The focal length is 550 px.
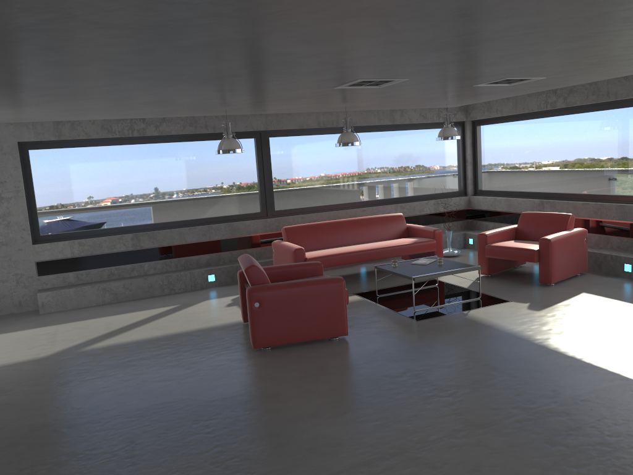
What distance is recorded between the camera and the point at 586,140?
8.57 metres

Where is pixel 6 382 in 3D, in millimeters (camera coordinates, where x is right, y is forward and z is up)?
(-2994, 5295, -1400)

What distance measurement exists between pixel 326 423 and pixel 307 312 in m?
1.78

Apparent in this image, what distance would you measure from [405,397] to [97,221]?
599 cm

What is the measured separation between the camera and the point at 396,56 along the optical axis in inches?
162

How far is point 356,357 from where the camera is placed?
5.30 m

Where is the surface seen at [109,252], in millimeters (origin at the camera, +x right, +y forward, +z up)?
(-3197, 8452, -224)

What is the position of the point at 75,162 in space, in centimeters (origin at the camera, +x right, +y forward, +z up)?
(-364, 827, 113)

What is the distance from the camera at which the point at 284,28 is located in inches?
118

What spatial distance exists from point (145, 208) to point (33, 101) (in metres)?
3.72

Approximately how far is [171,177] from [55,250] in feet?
6.74

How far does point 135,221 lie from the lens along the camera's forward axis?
8.70 metres

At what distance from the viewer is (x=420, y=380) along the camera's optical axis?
4666 millimetres

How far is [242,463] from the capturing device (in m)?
3.57

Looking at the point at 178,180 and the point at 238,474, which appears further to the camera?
the point at 178,180

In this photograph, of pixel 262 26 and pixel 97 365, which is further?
pixel 97 365

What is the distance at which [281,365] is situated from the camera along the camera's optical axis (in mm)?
5244

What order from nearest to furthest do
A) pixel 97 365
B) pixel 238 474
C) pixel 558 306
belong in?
pixel 238 474, pixel 97 365, pixel 558 306

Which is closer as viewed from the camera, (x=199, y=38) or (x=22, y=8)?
(x=22, y=8)

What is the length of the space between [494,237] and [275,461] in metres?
5.63

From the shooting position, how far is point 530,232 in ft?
27.2

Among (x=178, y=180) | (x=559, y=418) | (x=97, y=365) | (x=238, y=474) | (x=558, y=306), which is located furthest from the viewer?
(x=178, y=180)

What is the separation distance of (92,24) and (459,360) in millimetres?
4031
